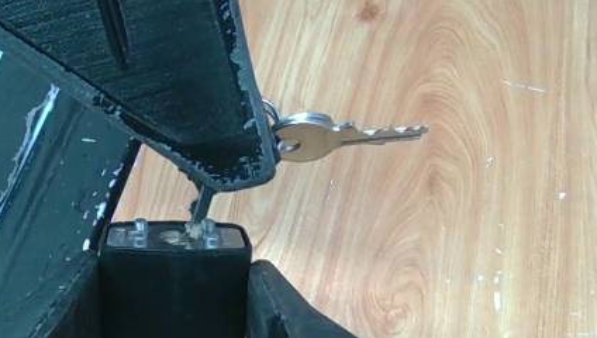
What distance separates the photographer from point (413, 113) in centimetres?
37.1

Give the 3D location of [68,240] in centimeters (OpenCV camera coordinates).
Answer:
(-13.4, 4.1, 33.6)

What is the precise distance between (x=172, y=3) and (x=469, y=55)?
1.015ft

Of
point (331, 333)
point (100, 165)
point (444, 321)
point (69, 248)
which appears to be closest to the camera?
point (331, 333)

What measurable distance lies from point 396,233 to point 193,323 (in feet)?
0.716

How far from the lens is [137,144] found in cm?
36.7

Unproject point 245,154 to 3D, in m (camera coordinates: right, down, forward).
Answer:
(-0.011, -0.003, 0.121)

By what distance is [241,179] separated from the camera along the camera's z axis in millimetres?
123

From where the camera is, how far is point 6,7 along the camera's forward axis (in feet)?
0.333

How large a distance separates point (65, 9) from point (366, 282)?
0.810ft

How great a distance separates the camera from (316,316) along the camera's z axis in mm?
104

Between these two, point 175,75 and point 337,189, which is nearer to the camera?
point 175,75

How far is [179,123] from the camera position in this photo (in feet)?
0.379

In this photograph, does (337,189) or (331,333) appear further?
(337,189)

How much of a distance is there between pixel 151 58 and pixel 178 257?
42 mm

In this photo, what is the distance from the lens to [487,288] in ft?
1.050

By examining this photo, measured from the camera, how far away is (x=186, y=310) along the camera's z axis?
0.421 ft

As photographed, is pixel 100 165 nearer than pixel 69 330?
No

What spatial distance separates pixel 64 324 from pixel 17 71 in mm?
349

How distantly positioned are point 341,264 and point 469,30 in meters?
0.174

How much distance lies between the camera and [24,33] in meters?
0.103

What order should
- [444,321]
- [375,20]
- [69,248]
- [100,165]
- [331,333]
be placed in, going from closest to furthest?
1. [331,333]
2. [444,321]
3. [69,248]
4. [100,165]
5. [375,20]

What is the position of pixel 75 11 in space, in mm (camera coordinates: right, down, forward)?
(-40, -28, 105)
